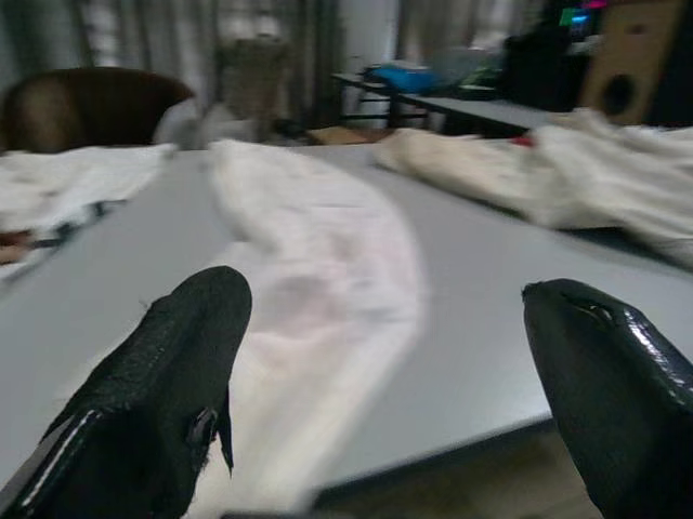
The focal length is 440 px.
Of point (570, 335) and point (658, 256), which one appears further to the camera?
point (658, 256)

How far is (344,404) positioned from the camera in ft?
0.824

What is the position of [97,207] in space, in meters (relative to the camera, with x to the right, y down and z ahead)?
(-0.280, -0.062, 0.486)

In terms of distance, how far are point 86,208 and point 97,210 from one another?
14 millimetres

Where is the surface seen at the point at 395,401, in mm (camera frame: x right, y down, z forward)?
(28, 84, 266)

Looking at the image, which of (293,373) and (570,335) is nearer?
(570,335)

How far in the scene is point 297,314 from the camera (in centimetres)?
28.0

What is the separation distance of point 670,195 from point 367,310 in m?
0.390

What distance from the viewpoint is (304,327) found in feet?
0.914

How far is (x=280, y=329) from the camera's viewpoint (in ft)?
0.883

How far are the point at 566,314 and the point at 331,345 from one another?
21.0cm

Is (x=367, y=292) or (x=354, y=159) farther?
(x=354, y=159)

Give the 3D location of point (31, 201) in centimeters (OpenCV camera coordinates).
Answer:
(-31.9, -6.1, 43.9)

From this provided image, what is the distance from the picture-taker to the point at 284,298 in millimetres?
280

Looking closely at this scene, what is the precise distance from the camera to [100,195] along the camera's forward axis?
19.79 inches

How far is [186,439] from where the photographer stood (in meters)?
0.068

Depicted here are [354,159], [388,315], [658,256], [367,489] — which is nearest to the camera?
[367,489]

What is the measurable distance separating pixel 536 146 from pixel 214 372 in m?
0.630

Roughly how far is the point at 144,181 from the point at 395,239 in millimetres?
346

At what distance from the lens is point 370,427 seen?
9.66 inches

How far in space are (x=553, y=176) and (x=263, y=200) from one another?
35.8 centimetres

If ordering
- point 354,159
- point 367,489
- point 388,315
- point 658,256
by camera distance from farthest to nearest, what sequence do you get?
point 354,159
point 658,256
point 388,315
point 367,489

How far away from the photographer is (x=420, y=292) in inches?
14.73
